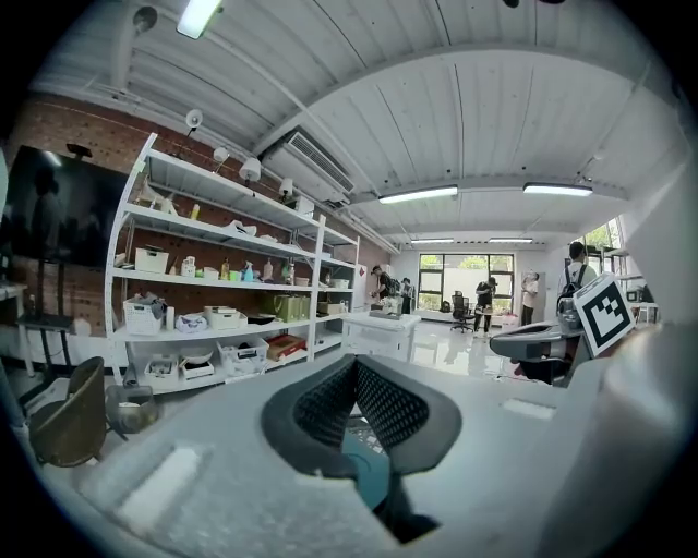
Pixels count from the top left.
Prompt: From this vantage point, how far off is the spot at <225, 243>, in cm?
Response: 155.6 centimeters

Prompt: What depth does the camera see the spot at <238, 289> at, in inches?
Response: 69.3 inches

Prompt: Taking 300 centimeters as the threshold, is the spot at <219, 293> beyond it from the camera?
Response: No

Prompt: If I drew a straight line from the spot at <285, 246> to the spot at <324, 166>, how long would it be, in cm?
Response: 121.7 centimeters

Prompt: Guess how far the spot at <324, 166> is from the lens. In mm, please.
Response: 1920 millimeters

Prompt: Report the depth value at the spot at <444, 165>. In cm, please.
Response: 187.3 centimeters

